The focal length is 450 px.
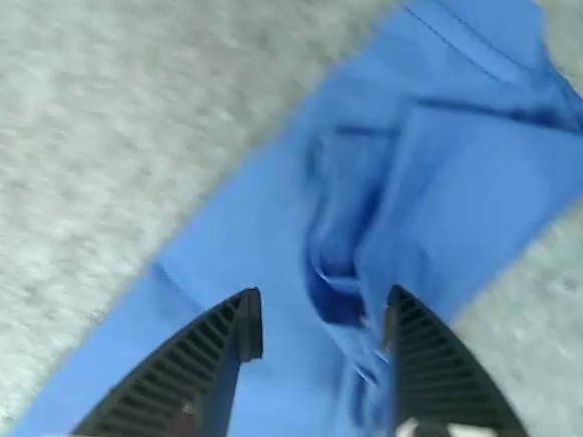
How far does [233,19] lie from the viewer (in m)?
0.201

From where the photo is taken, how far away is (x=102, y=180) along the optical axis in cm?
22.0

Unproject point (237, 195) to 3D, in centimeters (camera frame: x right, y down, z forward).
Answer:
(-2.5, -1.0, 20.9)

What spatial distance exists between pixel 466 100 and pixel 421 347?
0.371 ft

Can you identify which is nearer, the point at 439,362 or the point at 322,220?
the point at 439,362

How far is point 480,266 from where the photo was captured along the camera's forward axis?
19.4 centimetres

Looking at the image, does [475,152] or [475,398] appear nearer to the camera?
[475,398]

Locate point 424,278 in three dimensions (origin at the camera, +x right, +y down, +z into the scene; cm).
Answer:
(5.7, 2.6, 19.6)

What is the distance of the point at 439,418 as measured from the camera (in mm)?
82

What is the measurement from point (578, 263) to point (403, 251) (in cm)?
8.4

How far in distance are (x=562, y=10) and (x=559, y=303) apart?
0.128m

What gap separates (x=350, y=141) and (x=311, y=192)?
1.10 inches

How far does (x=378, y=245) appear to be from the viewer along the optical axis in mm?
191

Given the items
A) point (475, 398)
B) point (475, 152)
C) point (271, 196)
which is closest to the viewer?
point (475, 398)

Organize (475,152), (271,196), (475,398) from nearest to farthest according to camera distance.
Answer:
(475,398), (475,152), (271,196)

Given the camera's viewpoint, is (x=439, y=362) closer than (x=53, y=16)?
Yes

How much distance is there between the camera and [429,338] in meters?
0.107

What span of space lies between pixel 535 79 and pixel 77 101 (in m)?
0.196

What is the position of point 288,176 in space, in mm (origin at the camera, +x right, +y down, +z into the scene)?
(-1, -19, 202)

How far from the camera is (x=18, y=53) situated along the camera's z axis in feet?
0.697

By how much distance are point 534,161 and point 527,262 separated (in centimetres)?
5.4

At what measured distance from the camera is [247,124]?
0.209 m

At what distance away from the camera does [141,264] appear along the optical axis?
0.226 metres
